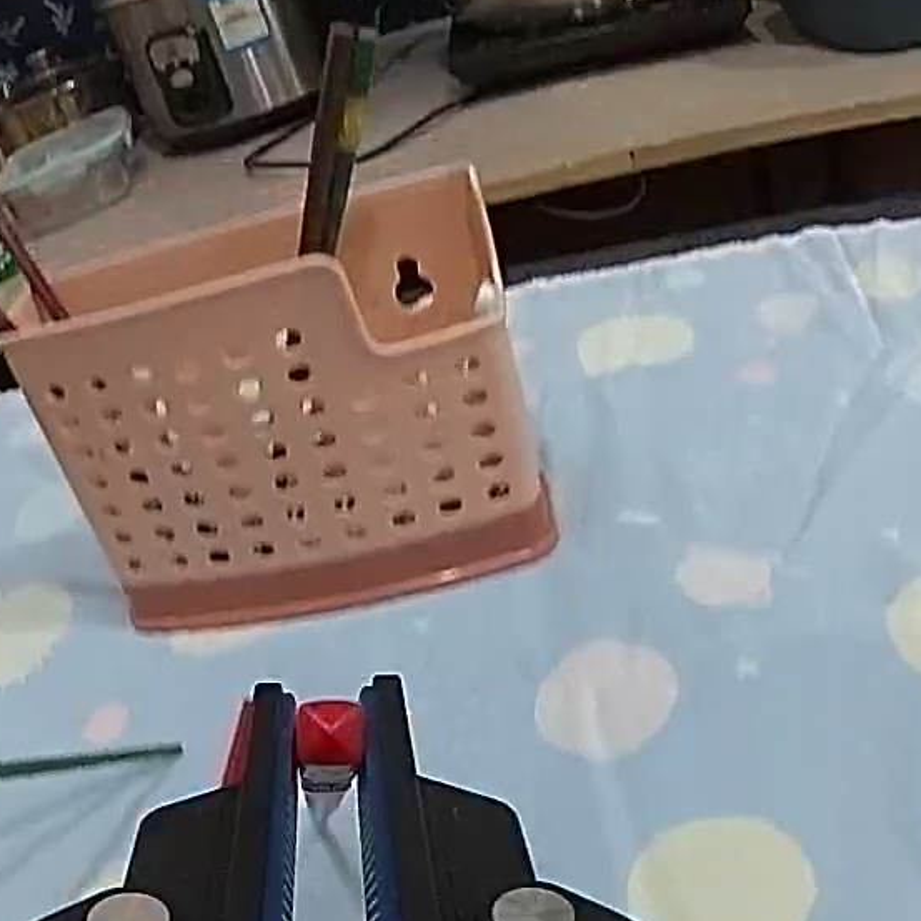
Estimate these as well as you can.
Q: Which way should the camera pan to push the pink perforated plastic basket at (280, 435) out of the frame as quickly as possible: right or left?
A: right
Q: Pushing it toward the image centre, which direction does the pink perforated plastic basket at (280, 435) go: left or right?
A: right
